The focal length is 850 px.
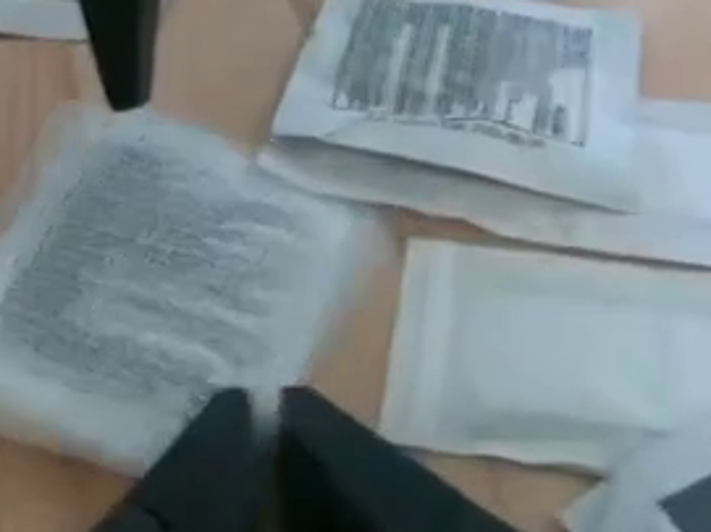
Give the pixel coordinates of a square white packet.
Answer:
(132, 279)

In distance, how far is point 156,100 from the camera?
14.7 cm

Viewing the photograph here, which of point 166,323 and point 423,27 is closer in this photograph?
point 166,323

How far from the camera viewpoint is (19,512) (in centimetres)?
10.4

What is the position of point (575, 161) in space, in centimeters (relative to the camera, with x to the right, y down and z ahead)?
(3.3, -1.6, 13.8)

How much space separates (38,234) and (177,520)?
7.4 cm

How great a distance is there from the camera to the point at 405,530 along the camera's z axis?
70 mm

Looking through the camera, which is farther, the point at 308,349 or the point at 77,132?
the point at 77,132

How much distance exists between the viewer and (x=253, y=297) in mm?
123

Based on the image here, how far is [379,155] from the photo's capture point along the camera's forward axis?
0.457ft

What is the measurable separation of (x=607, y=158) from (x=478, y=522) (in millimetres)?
81

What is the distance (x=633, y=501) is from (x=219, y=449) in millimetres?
52

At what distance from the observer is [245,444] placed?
0.088 m

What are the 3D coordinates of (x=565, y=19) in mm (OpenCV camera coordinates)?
(35, -43, 158)

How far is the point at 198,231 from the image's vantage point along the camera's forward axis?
0.423 ft

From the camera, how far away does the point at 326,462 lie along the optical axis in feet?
0.275

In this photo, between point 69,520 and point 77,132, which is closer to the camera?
point 69,520
